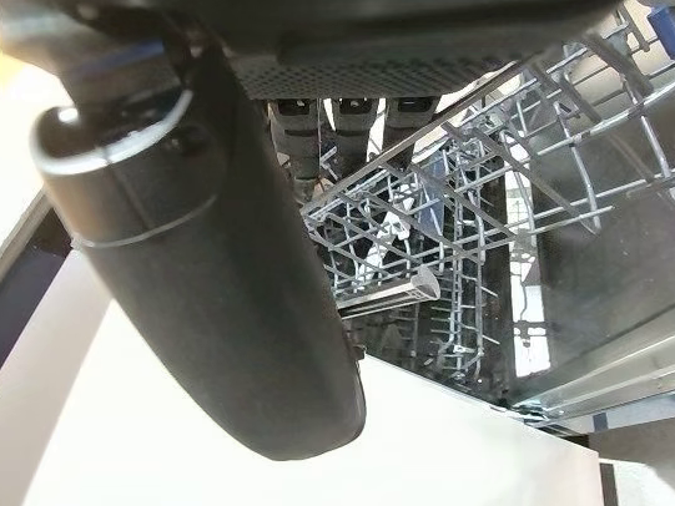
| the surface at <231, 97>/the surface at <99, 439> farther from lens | the surface at <99, 439> |
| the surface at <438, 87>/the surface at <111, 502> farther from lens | the surface at <111, 502> |
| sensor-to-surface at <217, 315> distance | 3 inches |
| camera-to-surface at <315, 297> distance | 3 inches |
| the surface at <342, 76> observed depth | 3 inches |
